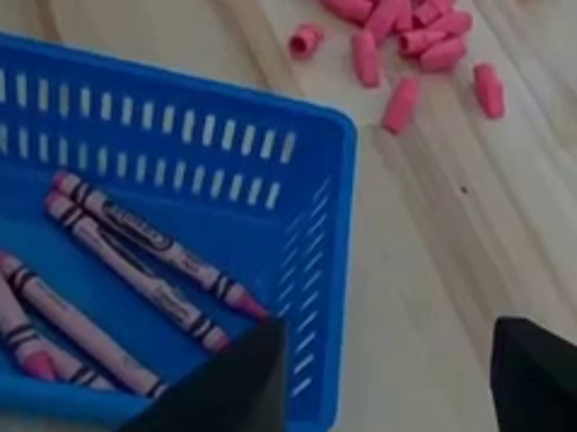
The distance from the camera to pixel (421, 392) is 28.0 cm.
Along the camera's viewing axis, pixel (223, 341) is 26.7 cm out.
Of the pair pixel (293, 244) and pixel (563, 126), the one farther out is pixel (563, 126).
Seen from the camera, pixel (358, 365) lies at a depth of 28.0 cm.
